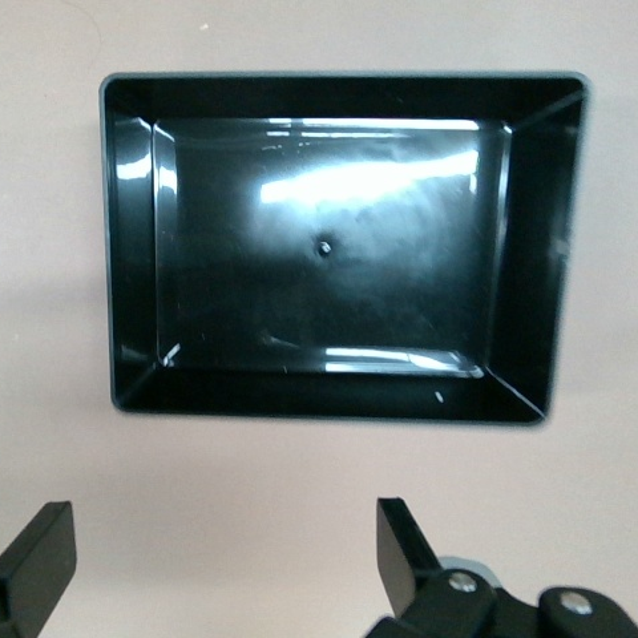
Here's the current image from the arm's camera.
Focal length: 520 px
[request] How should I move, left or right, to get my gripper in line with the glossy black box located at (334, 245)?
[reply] right
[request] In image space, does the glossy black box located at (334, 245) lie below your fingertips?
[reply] no
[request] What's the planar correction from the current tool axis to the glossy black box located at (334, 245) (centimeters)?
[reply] 7.9 centimeters to the right, then 9.2 centimeters up
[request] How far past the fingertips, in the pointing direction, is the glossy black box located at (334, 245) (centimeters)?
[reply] 29.9 centimeters
